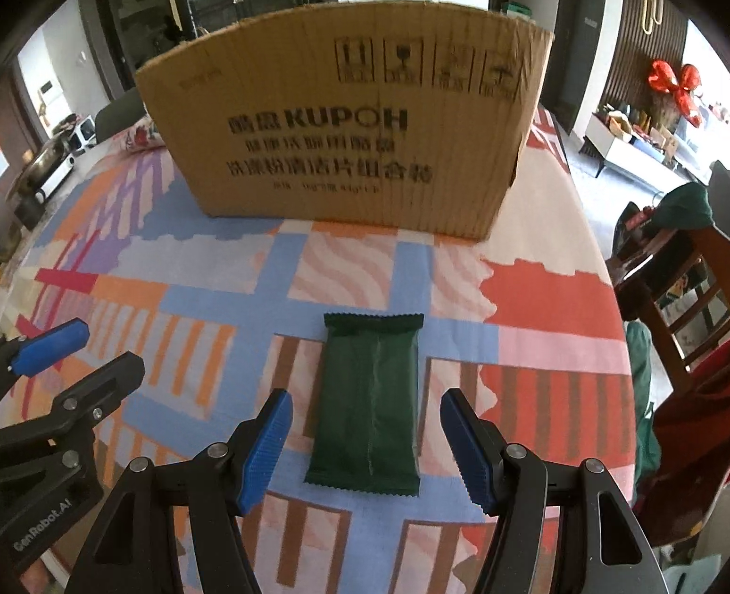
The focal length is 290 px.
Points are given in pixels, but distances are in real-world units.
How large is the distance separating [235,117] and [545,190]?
261 millimetres

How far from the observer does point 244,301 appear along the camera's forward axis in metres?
0.18

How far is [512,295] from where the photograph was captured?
0.17 meters

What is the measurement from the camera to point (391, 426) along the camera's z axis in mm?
124

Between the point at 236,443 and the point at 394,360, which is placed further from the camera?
the point at 394,360

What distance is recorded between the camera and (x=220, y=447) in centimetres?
7.1

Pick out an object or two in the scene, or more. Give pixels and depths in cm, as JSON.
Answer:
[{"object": "dark green foil snack packet", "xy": [369, 405], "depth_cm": 13.0}]

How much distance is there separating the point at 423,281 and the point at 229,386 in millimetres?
132

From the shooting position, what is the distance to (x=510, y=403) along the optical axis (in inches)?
5.27

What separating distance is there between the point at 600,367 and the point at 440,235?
14.3 cm

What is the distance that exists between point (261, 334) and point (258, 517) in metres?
0.10

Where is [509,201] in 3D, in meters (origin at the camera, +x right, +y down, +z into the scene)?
(0.121, -0.082, 0.215)

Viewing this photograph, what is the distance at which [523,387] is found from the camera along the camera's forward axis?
0.14 metres

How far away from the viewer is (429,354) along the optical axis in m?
0.15

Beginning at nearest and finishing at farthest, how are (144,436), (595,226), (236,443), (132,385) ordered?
1. (236,443)
2. (132,385)
3. (144,436)
4. (595,226)

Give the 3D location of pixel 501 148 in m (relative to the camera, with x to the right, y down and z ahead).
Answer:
(0.069, -0.076, 0.122)

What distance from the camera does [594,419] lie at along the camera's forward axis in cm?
12.1

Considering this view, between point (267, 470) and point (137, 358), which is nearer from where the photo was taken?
point (267, 470)
